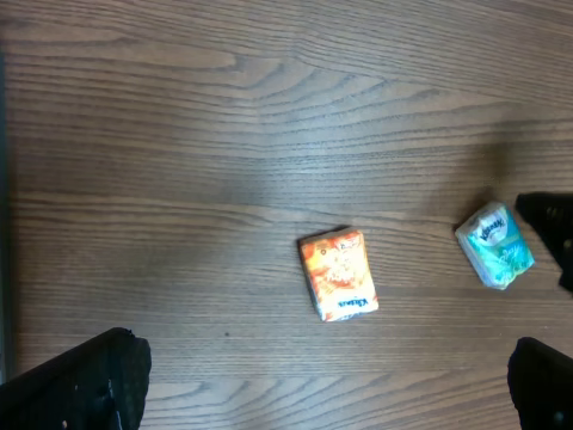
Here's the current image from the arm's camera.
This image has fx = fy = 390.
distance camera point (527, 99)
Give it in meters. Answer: 0.361 meters
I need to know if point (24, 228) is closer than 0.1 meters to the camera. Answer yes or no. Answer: No
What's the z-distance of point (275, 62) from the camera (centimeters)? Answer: 32.3 centimeters
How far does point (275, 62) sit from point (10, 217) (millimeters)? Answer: 236 millimeters
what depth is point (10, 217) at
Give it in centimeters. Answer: 31.3 centimeters
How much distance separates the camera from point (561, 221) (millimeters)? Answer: 282 millimeters
